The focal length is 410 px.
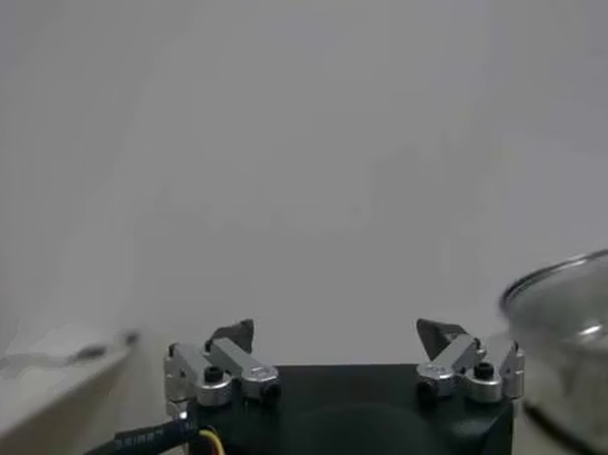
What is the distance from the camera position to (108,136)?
0.640 meters

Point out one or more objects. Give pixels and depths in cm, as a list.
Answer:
- steamer [607,359]: 20.4 cm

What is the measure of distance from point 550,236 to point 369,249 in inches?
10.19

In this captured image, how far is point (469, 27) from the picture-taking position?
573 millimetres

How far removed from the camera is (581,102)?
558 millimetres

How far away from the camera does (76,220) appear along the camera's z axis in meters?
0.650

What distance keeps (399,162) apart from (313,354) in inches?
12.34

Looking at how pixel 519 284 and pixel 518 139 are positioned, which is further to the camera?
pixel 518 139

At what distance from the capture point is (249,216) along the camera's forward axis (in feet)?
2.035

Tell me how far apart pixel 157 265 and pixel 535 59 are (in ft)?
2.075

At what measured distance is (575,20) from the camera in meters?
0.555

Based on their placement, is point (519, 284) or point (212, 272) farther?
point (212, 272)

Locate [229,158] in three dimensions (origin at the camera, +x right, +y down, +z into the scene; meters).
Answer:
(-0.112, -0.104, 0.620)

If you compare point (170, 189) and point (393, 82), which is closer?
point (393, 82)

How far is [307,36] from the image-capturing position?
597mm

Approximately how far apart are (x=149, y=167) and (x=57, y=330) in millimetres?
302

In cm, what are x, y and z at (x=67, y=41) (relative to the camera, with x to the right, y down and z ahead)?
(-36.7, -28.9, 63.8)

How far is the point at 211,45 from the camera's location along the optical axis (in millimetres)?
614
